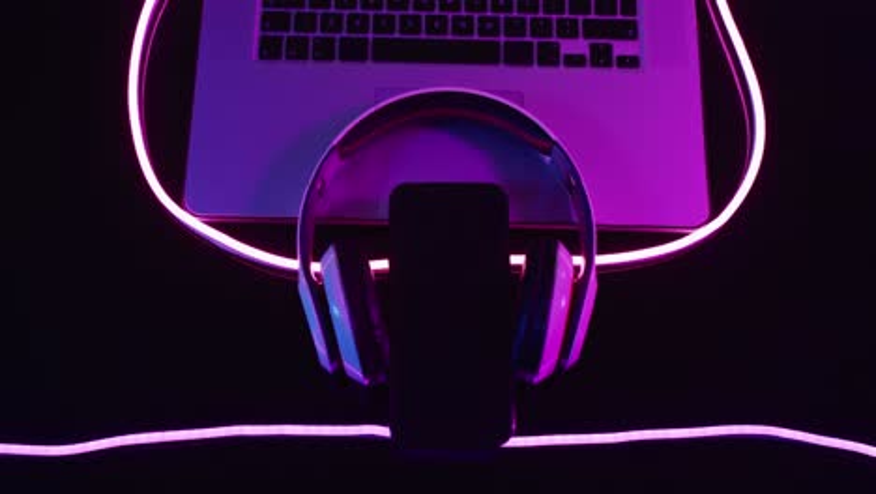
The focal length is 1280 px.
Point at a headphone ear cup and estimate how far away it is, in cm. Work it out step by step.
Location: (543, 309)
Edge pixels: (532, 382), (553, 240)
Size in pixels = √((553 - 532)² + (382 - 240)²) = 144 px
Real size ≈ 8.7 cm
Depth = focal length · real size / size in pixels = 1280 · 8.7 / 144 = 77.3 cm
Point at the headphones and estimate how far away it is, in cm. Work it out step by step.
Location: (541, 272)
Edge pixels: (298, 257), (594, 246)
Size in pixels = √((594 - 298)² + (257 - 246)²) = 296 px
Real size ≈ 18.2 cm
Depth = focal length · real size / size in pixels = 1280 · 18.2 / 296 = 78.7 cm
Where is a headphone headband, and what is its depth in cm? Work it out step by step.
Location: (453, 111)
Edge pixels: (322, 156), (584, 189)
Size in pixels = √((584 - 322)² + (189 - 156)²) = 264 px
Real size ≈ 17.2 cm
Depth = focal length · real size / size in pixels = 1280 · 17.2 / 264 = 83.4 cm
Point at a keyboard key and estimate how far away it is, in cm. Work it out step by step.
Location: (435, 51)
Edge pixels: (373, 49), (498, 53)
Size in pixels = √((498 - 373)² + (53 - 49)²) = 125 px
Real size ≈ 8.7 cm
Depth = focal length · real size / size in pixels = 1280 · 8.7 / 125 = 89.1 cm
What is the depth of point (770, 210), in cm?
88.7
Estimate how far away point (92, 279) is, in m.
0.866
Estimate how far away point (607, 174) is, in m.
0.863
